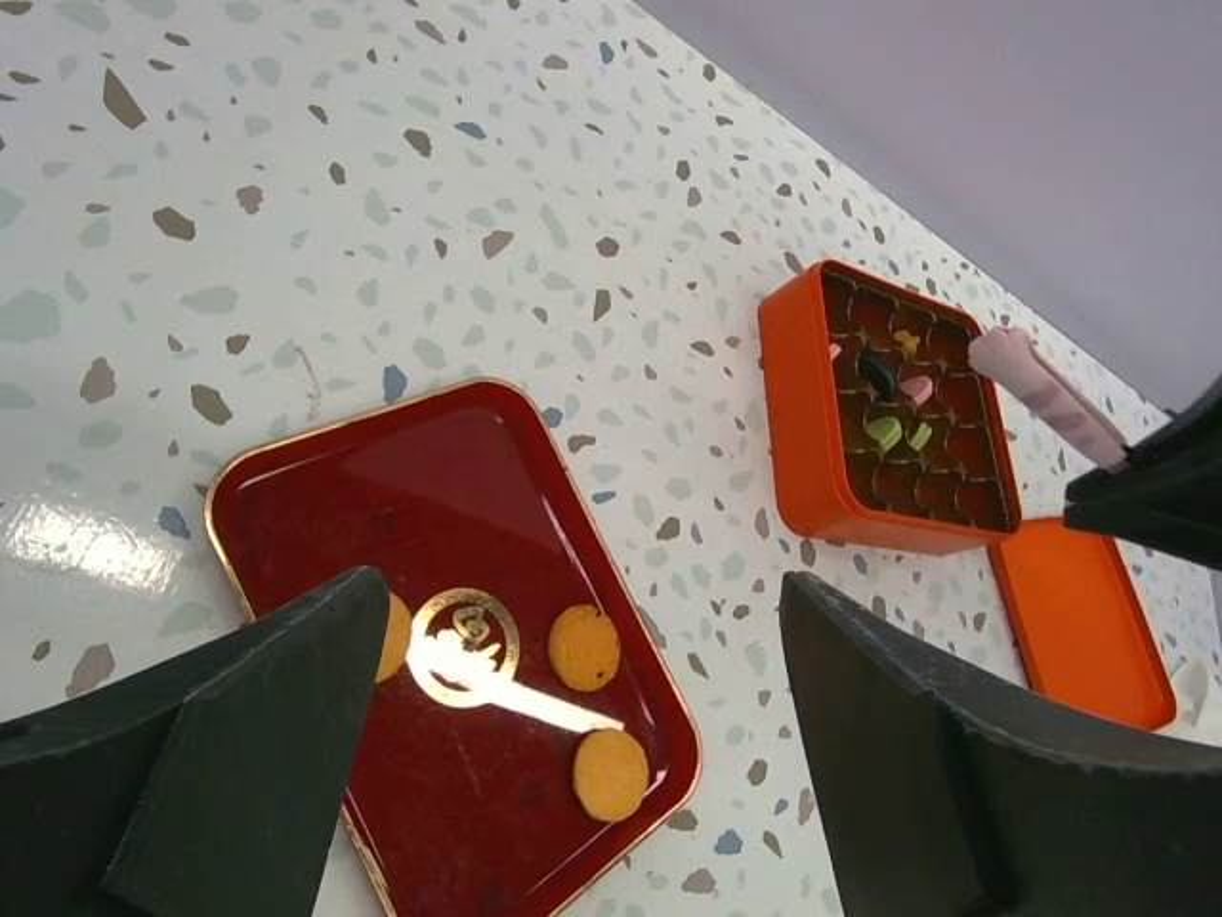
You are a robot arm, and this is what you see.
Question: How wide is the orange cookie located at (583, 640), so I know how far to open the claw? Report lengths in m. Roughly is fine.
Answer: 0.04 m

Question: Could you tell me how far apart the orange lid located at (1089, 648) and the orange cookie located at (583, 640) really are? Report lengths in m. Roughly is fine.
Answer: 0.49 m

Question: What depth does the camera see the orange box located at (944, 497) at? Report lengths in m. Roughly is fine.
Answer: 0.53 m

Question: Depth check: which is nearer the camera, the orange lid or the orange cookie located at (583, 640)?
Answer: The orange cookie

